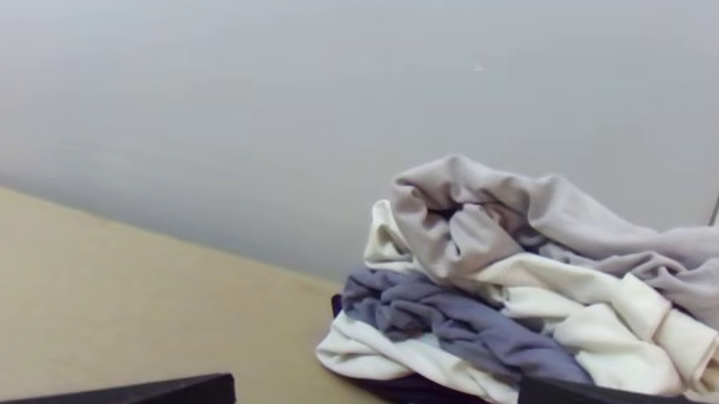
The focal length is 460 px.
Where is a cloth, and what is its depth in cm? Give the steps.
Pixel: (394, 301)
Edge pixels: (459, 355), (479, 301)
Span in the image = sqrt((479 - 459)**2 + (355 - 301)**2) = 58 px
Actual span ~ 3.8 cm
Distance from the camera = focal length * actual span / span in the image = 460 * 3.8 / 58 = 30.1 cm
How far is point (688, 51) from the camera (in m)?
0.533
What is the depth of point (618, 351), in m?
0.201
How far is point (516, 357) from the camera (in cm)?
25.0
